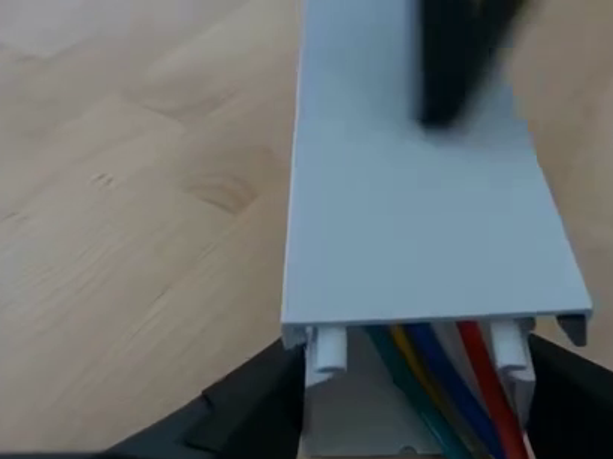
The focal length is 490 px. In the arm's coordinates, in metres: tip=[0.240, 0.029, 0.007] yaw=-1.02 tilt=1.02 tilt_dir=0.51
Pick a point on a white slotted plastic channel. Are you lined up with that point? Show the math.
White slotted plastic channel: at (352, 419)
Where the gripper would land, going straight down: (417, 357)
Offset right in the image ≈ -0.015 m
Offset up in the image ≈ -0.011 m
Image right, in the arm's axes = (cos(yaw), sin(yaw)) = (cos(-1.02), sin(-1.02)) = (0.523, -0.852)
Image up, in the arm's axes = (-sin(yaw), cos(yaw)) = (0.852, 0.523)
Move = offset right × image right + offset up × image up = -0.015 × (0.523, -0.852) + (-0.011) × (0.852, 0.523) = (-0.017, 0.007) m
New position = tip + move = (0.240, 0.029) + (-0.017, 0.007) = (0.223, 0.036) m
Length of the move = √((-0.017)² + 0.007²) = 0.018 m
Lined up (within 0.02 m)? 0.018 < 0.02, so yes
